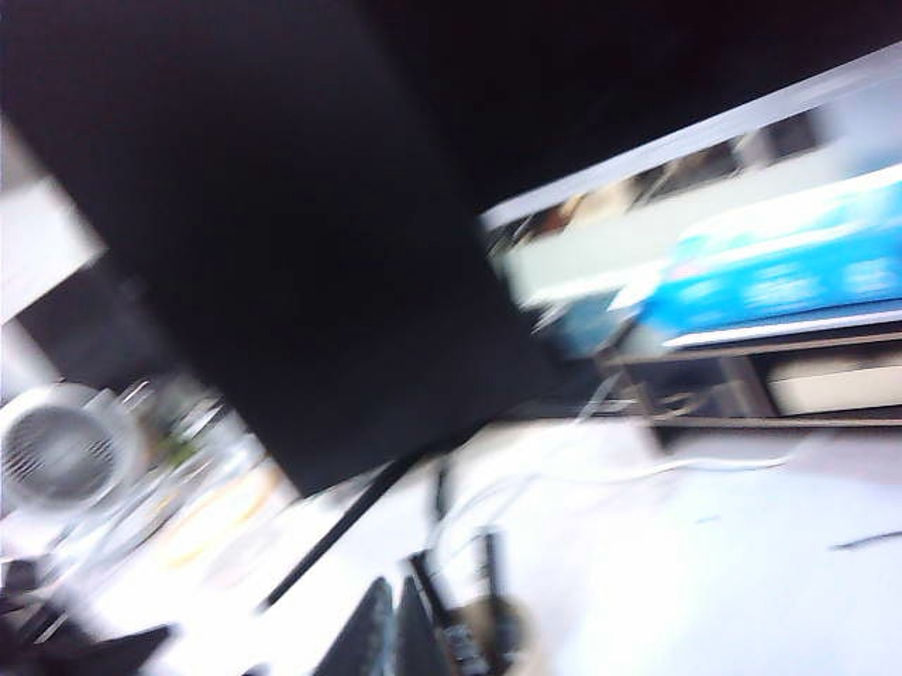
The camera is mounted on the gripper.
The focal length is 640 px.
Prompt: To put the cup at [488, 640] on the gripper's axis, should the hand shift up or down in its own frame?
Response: Down

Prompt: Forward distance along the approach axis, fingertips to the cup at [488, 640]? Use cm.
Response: 16.5 cm

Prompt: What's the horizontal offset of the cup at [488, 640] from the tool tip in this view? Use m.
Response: Right 0.022 m

